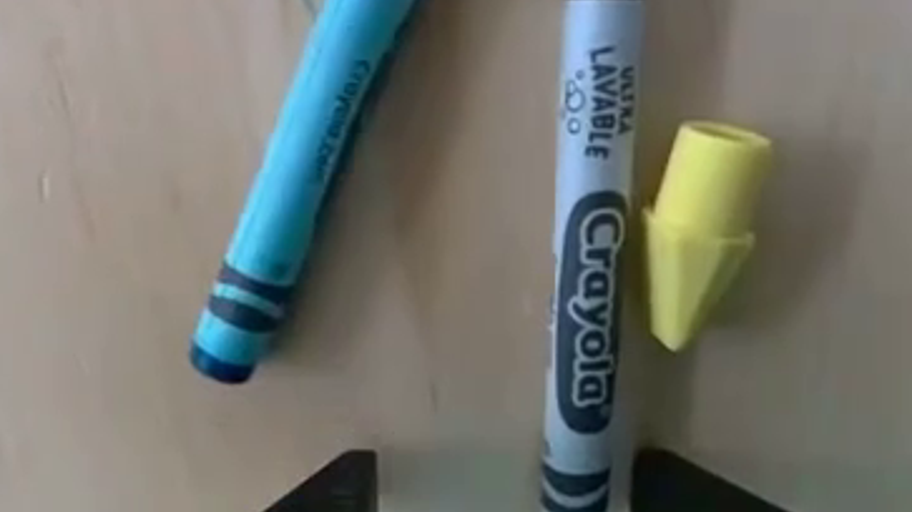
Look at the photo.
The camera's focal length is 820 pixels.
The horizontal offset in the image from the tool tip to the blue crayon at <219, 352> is 0.036 metres left.
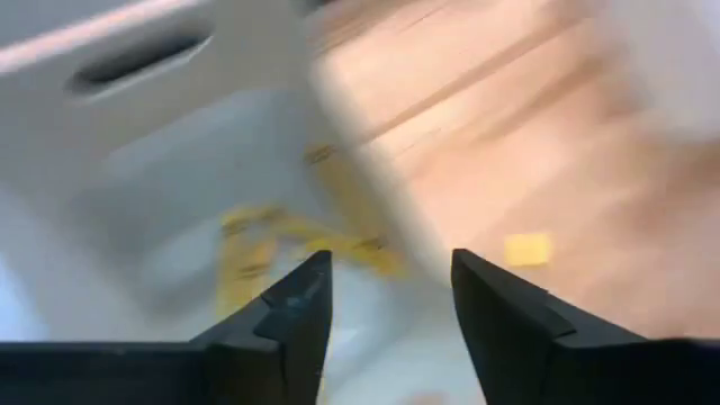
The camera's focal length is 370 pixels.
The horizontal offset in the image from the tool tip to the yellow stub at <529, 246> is 0.104 metres right.
